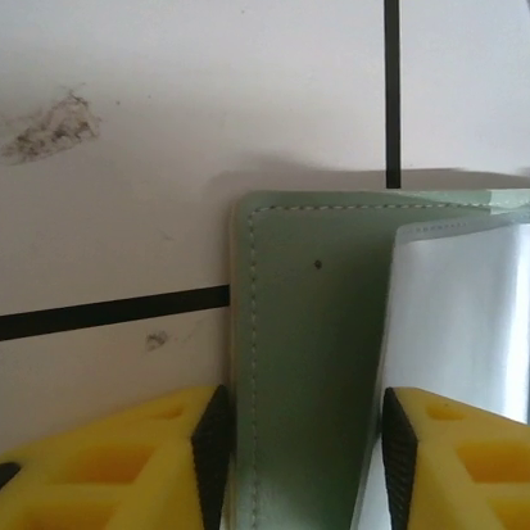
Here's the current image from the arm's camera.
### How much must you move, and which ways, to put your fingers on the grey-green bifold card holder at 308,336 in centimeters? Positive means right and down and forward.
0.0, -1.0, 0.9

